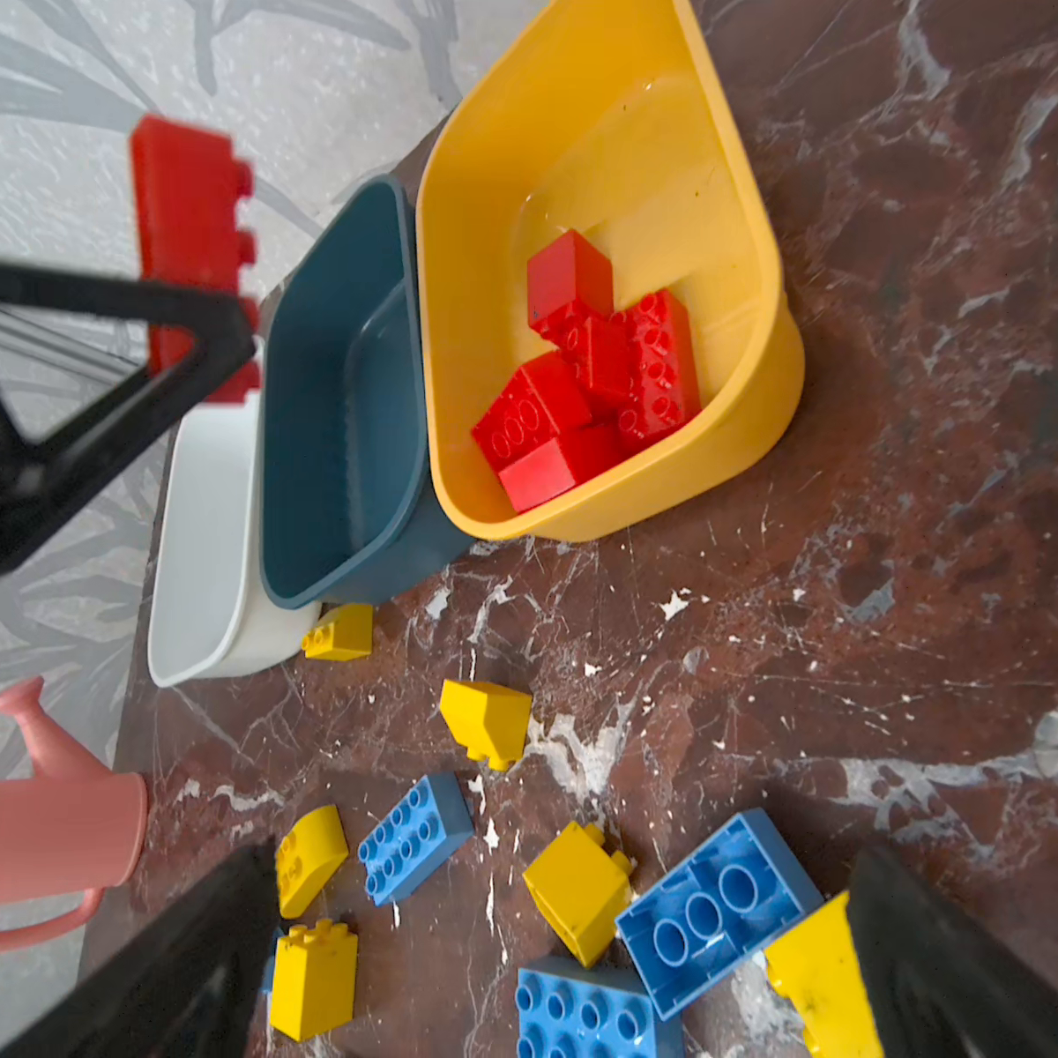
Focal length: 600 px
Prompt: Which direction, as seen by the camera, would carry the blue lego at column 584, row 1011 toward the yellow brick at column 814, row 957 rather than away from it: left or right?
Response: right

Prompt: Starting at the studded blue brick at column 426, row 828 and applying the offset to the yellow brick at column 814, row 957 twice, on which side of the yellow brick at column 814, row 957 do you land, right or left?
Response: right

